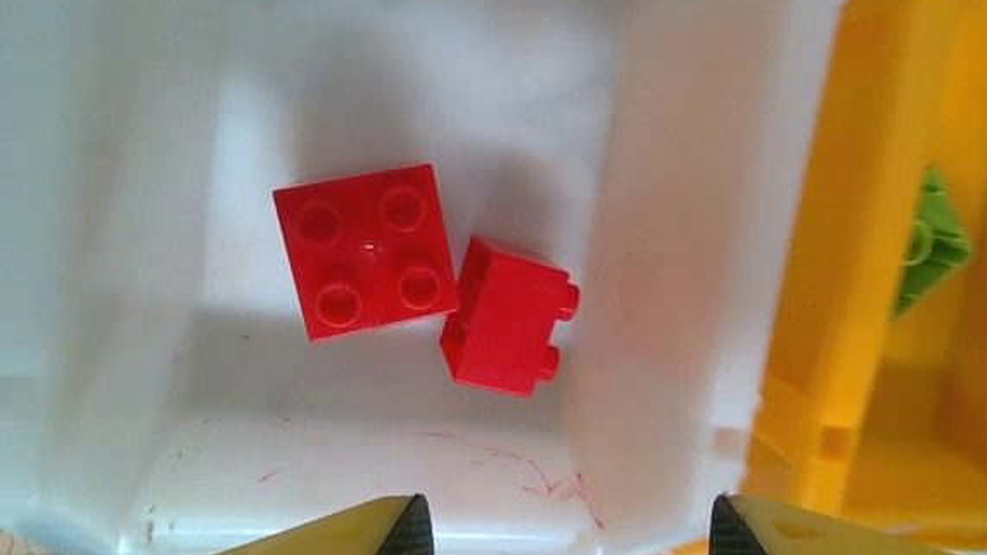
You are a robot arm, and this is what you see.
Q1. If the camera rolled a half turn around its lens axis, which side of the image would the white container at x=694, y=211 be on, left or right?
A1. Left.

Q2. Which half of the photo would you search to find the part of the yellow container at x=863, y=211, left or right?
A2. Right.

